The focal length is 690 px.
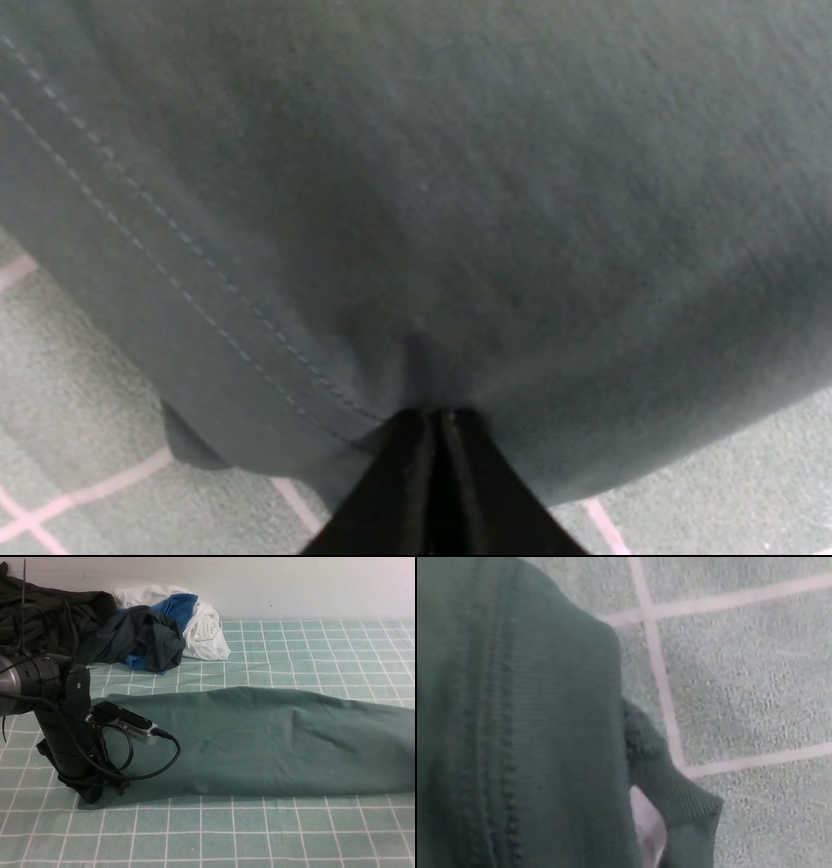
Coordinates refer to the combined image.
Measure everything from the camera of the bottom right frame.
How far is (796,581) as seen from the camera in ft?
0.514

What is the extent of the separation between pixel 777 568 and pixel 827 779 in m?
0.050

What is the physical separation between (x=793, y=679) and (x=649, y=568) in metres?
0.041

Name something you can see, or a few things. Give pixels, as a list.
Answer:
- ribbed neck band (570, 818)

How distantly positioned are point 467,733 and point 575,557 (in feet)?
0.186

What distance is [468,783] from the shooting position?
115 mm

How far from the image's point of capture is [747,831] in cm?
15.7

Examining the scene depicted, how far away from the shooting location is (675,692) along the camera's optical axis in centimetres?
15.6

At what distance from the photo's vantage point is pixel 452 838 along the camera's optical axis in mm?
116

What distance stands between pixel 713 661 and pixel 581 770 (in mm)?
50

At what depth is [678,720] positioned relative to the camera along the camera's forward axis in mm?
156

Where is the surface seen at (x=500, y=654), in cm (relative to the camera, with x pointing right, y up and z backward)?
(-2.2, 1.0, -12.0)

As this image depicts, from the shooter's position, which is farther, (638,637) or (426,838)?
(638,637)

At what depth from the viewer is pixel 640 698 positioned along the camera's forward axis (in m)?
0.157

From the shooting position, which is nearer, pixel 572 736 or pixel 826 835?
pixel 572 736

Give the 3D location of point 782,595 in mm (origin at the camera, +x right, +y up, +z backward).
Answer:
(36, 27, -157)

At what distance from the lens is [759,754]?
157mm
